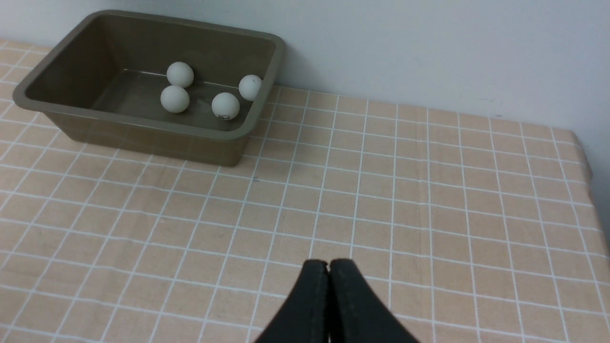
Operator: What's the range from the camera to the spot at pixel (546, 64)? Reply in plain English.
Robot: The camera is separated from the spot at pixel (546, 64) by 59.8 cm.
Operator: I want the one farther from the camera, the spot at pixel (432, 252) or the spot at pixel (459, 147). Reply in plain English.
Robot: Comparing the spot at pixel (432, 252) with the spot at pixel (459, 147), the object at greater depth is the spot at pixel (459, 147).
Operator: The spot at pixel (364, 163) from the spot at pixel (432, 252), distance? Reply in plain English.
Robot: From the spot at pixel (364, 163) to the spot at pixel (432, 252) it is 15.7 cm.
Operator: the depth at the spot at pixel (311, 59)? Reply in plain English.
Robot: The range from the camera to the spot at pixel (311, 59) is 66.3 cm.
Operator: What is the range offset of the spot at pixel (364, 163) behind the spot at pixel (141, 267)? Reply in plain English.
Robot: The depth of the spot at pixel (364, 163) exceeds that of the spot at pixel (141, 267) by 11.6 cm.
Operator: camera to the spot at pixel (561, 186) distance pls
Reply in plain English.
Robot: Measured from the camera, the spot at pixel (561, 186) is 59.6 cm away.
